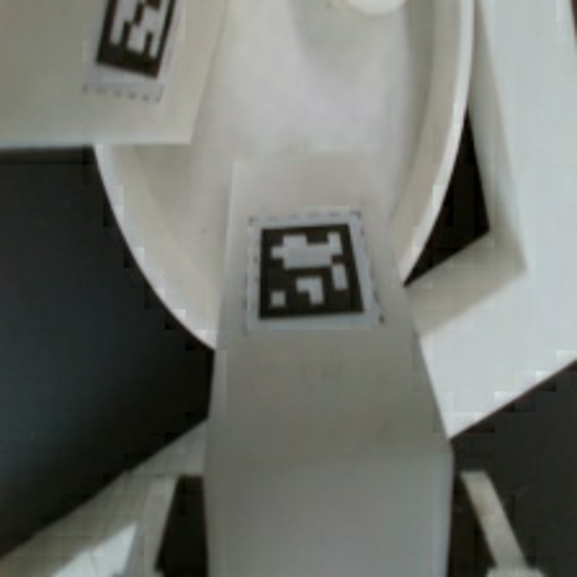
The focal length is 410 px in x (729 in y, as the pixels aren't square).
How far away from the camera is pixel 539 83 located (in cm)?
10.7

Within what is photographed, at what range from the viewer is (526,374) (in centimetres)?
11.9

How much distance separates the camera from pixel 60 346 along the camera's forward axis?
16.5cm

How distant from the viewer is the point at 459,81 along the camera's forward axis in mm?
109

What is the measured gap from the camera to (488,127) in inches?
4.59

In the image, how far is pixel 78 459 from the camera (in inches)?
6.79

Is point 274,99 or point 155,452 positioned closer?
point 274,99

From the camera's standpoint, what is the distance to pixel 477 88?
0.117 meters

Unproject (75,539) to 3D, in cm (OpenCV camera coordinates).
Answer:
(-8.3, 5.5, 15.6)

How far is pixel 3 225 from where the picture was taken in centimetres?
15.9

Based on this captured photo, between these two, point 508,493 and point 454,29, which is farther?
point 508,493

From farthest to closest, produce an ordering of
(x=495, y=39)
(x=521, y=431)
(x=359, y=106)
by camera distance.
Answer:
(x=521, y=431) > (x=359, y=106) > (x=495, y=39)

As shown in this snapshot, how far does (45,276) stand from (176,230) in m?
0.065

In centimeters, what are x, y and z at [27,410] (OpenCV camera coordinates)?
(-11.1, 3.0, 17.1)

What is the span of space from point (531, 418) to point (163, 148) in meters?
0.142

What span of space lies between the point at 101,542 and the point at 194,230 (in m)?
0.072

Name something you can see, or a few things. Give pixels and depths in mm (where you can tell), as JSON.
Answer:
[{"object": "seat", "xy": [181, 230], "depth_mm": 135}, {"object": "leg", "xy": [310, 387]}, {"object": "dark table", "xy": [39, 287], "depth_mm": 161}]

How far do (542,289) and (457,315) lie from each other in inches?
0.91
